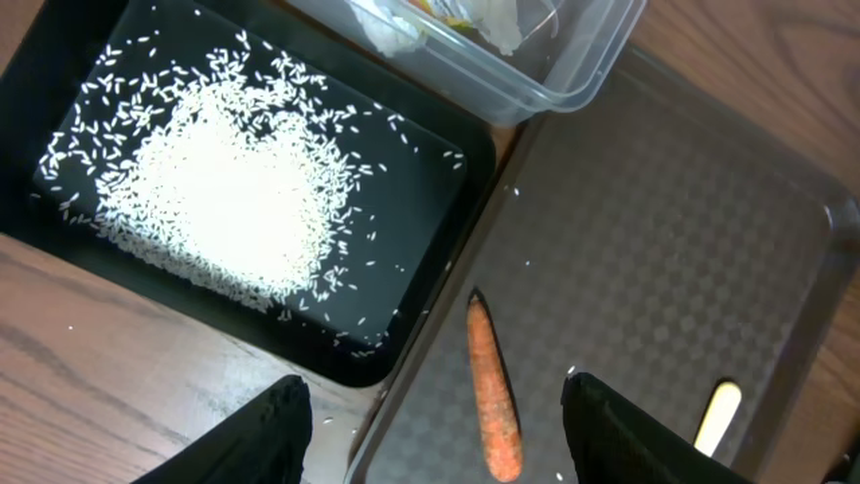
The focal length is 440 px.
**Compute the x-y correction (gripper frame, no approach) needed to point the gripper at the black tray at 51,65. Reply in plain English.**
Move the gripper 22.8 cm to the left and 5.4 cm up.

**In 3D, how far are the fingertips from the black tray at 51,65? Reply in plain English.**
I'd put it at 31.2 cm.

